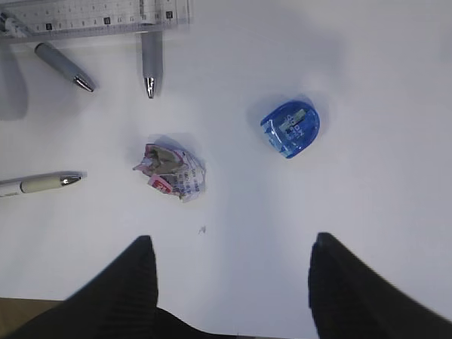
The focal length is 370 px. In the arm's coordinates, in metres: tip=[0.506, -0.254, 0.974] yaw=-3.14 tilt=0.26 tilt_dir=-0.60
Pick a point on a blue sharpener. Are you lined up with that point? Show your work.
Blue sharpener: pixel (292, 127)
Where the gripper would land: (273, 141)
Error right in the picture ≈ 0.013 m
Error up in the picture ≈ 0.011 m
Picture right, in the arm's axes = (cos(yaw), sin(yaw)) = (cos(-3.14), sin(-3.14)) = (-1.000, -0.002)
Picture up, in the arm's axes = (-sin(yaw), cos(yaw)) = (0.002, -1.000)
Move = error right × picture right + error up × picture up = 0.013 × (-1.000, -0.002) + 0.011 × (0.002, -1.000) = (-0.013, -0.011) m
Target = tip + move = (0.506, -0.254) + (-0.013, -0.011) = (0.493, -0.265) m
Length of the move = √((-0.013)² + (-0.011)²) = 0.017 m
Lined up (within 0.02 m)? 0.017 < 0.02, so yes
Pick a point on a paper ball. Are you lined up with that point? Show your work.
Paper ball: pixel (170, 171)
Where the gripper would land: (273, 141)
Error right in the picture ≈ -0.079 m
Error up in the picture ≈ -0.026 m
Picture right, in the arm's axes = (cos(yaw), sin(yaw)) = (cos(-3.14), sin(-3.14)) = (-1.000, -0.002)
Picture up, in the arm's axes = (-sin(yaw), cos(yaw)) = (0.002, -1.000)
Move = error right × picture right + error up × picture up = -0.079 × (-1.000, -0.002) + (-0.026) × (0.002, -1.000) = (0.079, 0.026) m
Target = tip + move = (0.506, -0.254) + (0.079, 0.026) = (0.585, -0.228) m
Length of the move = √(0.079² + 0.026²) = 0.083 m
Lined up (within 0.02 m)? 0.083 ≥ 0.02, so no
